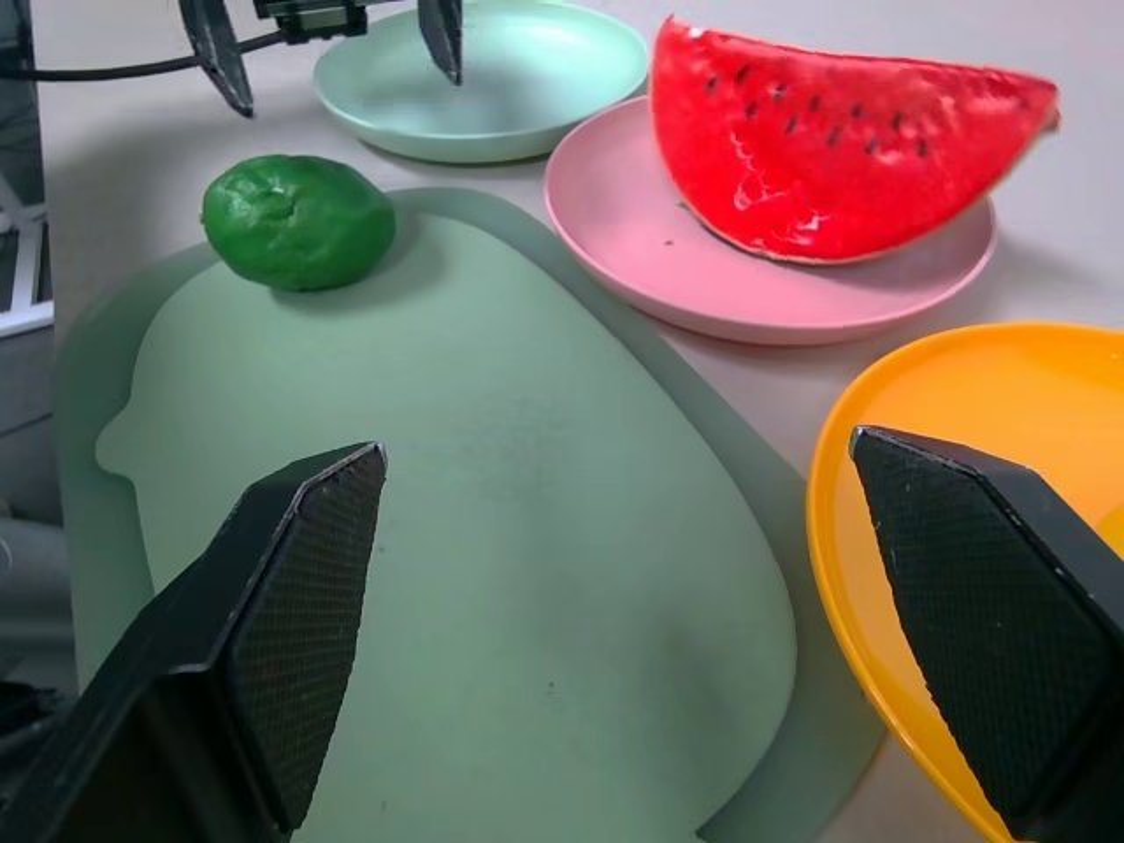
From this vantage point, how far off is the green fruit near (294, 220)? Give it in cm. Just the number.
25.6
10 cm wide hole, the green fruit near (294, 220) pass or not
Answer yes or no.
yes
